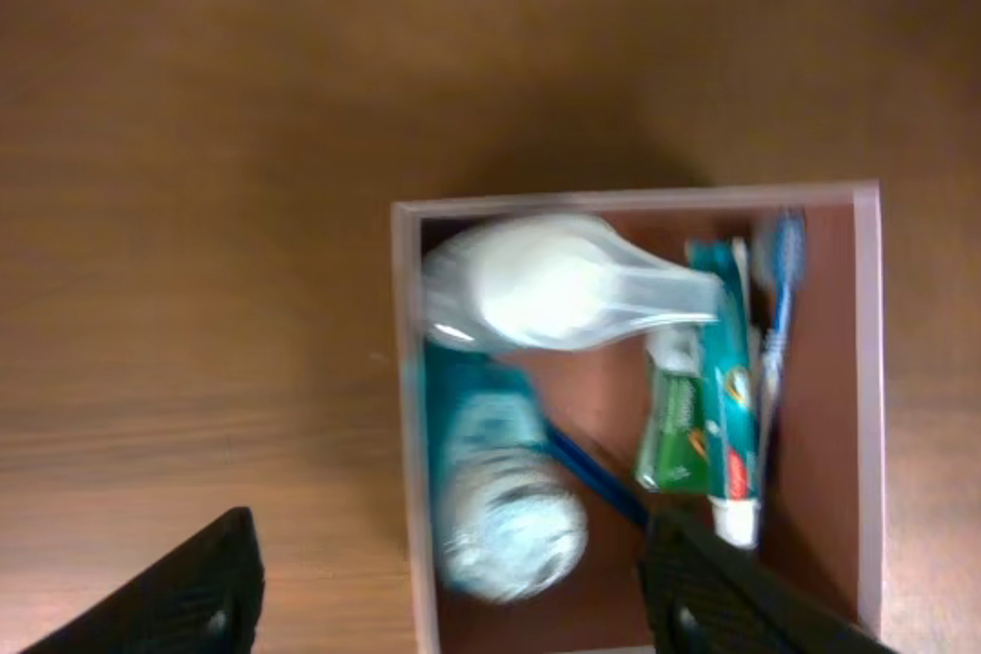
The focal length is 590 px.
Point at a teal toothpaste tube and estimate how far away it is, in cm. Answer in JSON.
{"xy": [733, 442], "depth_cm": 27.8}
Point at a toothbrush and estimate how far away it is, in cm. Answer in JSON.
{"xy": [780, 242], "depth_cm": 27.6}
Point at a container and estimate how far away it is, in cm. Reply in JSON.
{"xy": [822, 547], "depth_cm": 27.9}
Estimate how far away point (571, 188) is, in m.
0.32
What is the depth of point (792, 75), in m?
0.32
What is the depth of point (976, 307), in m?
0.33
